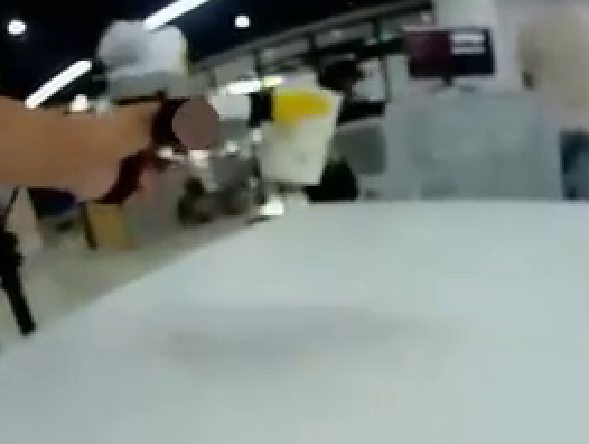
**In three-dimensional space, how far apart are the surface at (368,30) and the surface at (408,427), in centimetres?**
Around 593.5 cm.

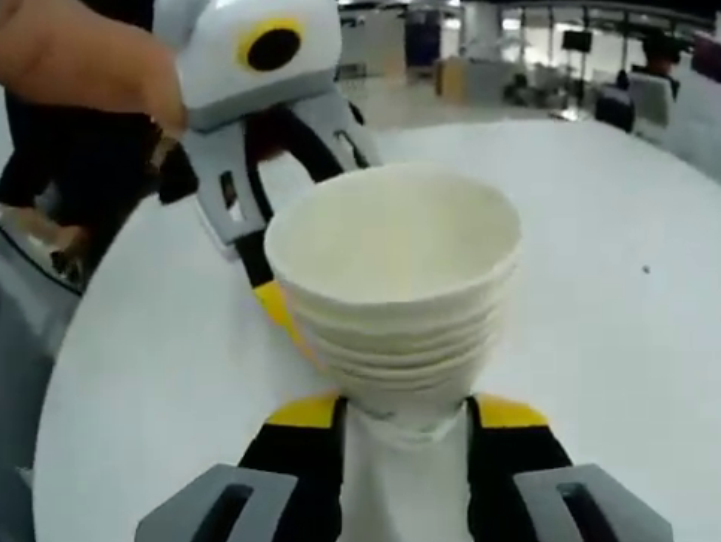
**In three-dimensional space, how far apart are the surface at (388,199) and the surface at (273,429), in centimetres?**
Around 8.5 cm.

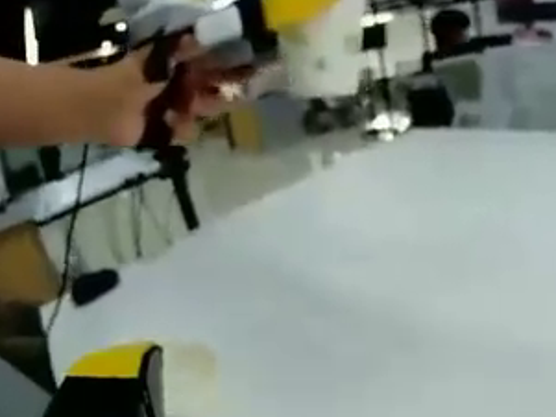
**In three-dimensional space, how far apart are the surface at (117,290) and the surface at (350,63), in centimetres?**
Around 52.8 cm.

